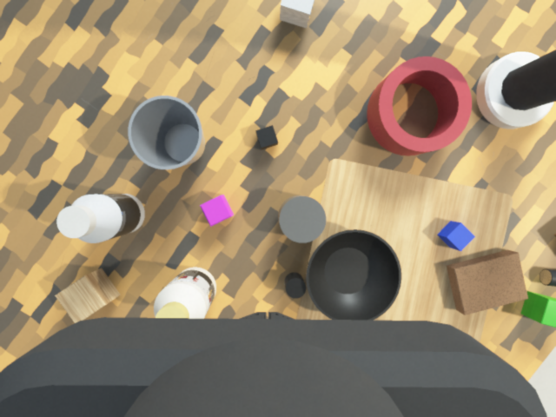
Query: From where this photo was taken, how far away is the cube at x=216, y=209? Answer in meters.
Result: about 0.415 meters
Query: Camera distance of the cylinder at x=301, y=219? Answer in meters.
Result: about 0.399 meters
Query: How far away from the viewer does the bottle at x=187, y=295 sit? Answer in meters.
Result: about 0.358 meters
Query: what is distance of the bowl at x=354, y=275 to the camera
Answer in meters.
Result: about 0.448 meters
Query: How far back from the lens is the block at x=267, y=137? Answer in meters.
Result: about 0.419 meters
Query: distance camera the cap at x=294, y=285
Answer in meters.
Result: about 0.420 meters
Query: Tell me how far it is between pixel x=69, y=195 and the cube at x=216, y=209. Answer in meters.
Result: about 0.190 meters
